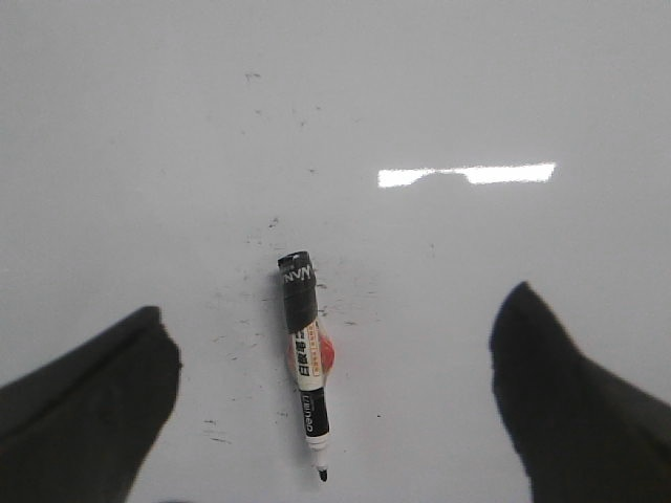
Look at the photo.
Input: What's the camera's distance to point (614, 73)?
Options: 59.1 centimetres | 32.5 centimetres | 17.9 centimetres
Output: 32.5 centimetres
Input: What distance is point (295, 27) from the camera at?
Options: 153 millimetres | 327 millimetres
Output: 327 millimetres
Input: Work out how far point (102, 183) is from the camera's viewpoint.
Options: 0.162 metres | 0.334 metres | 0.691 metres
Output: 0.334 metres
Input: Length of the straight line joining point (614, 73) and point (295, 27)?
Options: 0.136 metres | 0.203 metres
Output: 0.203 metres
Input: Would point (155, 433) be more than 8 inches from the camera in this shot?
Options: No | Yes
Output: No
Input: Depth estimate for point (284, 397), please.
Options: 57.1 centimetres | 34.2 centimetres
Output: 34.2 centimetres
